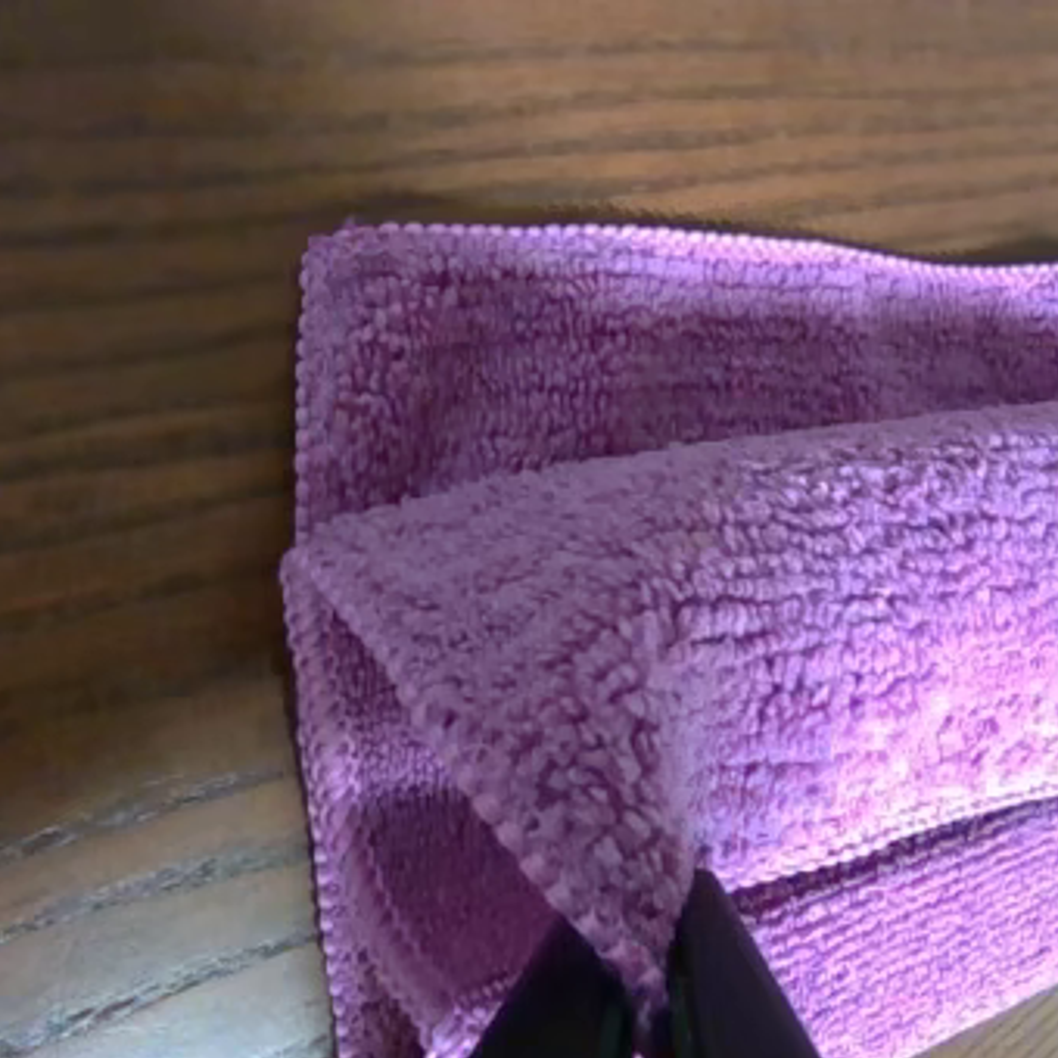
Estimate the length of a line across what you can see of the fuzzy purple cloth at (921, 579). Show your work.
Real size ≈ 12.3 cm
Endpoints: (898, 260), (955, 1027)
Apparent size = sqrt((955 - 898)^2 + (1027 - 260)^2) = 769 px
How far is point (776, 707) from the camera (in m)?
0.111
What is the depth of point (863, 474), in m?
0.120
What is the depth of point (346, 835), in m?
0.117
